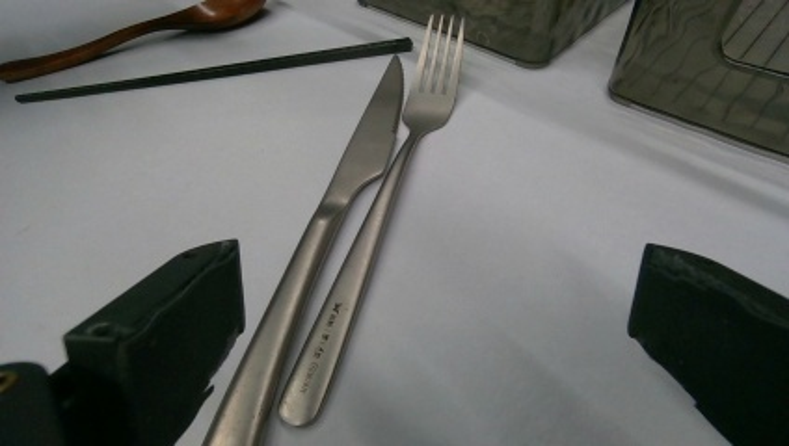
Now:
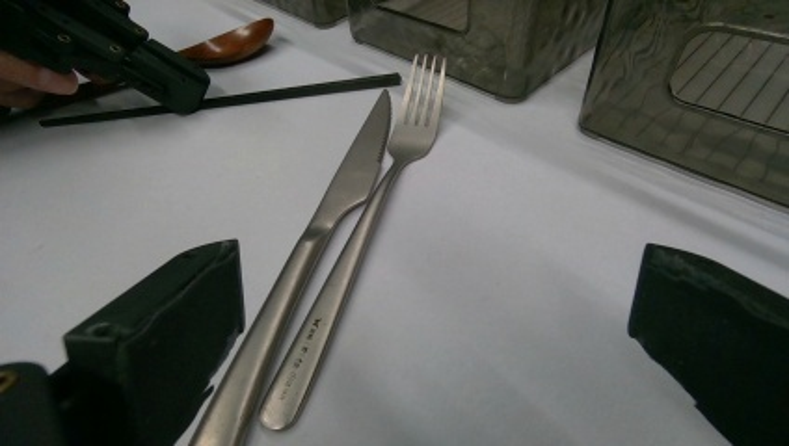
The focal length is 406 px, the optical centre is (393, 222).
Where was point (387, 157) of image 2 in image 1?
[403, 127]
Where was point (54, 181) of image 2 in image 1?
[39, 158]
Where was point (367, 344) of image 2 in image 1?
[393, 330]
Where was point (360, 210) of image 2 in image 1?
[376, 185]
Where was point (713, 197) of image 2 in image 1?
[761, 167]
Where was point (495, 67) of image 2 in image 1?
[517, 30]
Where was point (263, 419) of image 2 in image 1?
[283, 414]
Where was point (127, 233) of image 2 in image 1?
[122, 213]
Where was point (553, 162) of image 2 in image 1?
[583, 131]
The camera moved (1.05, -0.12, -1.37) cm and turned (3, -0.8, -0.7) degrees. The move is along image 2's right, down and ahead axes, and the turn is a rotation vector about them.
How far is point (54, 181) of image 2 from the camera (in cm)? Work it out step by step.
Match in image 1: (39, 158)
Lens distortion: small
With the camera's turn undone = (39, 158) rotated by (-3, 0.8, 0.7) degrees = (52, 176)
Parallax in y = 176 − 181 = -5 px, too small to triangulate
Depth ≈ 23.3 cm
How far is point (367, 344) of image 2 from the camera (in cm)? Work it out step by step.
Match in image 1: (393, 330)
Lens distortion: small
With the camera's turn undone = (393, 330) rotated by (-3, 0.8, 0.7) degrees = (397, 353)
Parallax in x = 397 − 367 = 30 px
Pixels from centre = 397 − 393 = 4 px
Depth = (focal length × move right − pixels from centre × move ahead) ÷ parallax = (406 × 1.05 − 4 × (-1.37)) ÷ 30 = (426.3 − (-5.48)) ÷ 30 = 431.78 ÷ 30 = 14.4 cm
